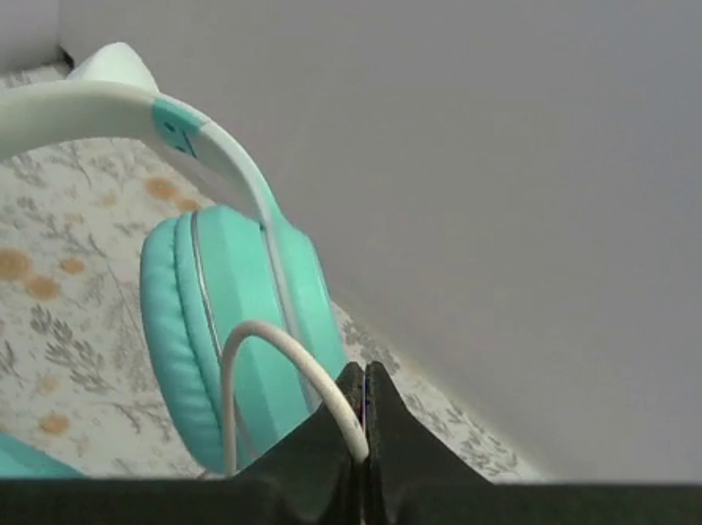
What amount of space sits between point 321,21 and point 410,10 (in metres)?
0.099

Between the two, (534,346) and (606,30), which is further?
(534,346)

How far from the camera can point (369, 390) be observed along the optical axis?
0.120 metres

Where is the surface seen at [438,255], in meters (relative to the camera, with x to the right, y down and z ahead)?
(0.095, -0.007, 0.668)

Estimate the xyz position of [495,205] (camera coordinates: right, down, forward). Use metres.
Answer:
(0.142, -0.056, 0.611)

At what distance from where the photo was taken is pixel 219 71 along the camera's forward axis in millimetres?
726

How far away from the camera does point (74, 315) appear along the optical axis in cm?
57.7

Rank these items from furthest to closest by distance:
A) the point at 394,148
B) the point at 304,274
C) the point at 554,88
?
the point at 394,148 → the point at 554,88 → the point at 304,274

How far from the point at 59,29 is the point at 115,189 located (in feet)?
0.947

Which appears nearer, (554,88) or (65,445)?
(65,445)

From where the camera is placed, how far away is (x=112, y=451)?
0.503m

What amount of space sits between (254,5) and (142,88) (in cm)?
47.5

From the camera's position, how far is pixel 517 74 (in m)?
0.552

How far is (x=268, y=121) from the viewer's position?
0.718 meters

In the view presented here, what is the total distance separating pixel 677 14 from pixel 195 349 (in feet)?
1.548

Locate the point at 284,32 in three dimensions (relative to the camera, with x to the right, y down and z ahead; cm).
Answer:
(-7.0, -24.1, 66.1)

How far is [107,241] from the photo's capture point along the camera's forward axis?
0.652 m

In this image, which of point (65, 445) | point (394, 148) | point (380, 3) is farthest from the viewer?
point (394, 148)

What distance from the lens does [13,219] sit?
0.624m

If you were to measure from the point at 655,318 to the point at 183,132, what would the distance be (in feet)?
1.610

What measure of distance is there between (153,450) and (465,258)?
0.357 m

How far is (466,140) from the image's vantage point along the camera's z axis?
60.2cm

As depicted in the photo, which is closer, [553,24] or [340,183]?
[553,24]
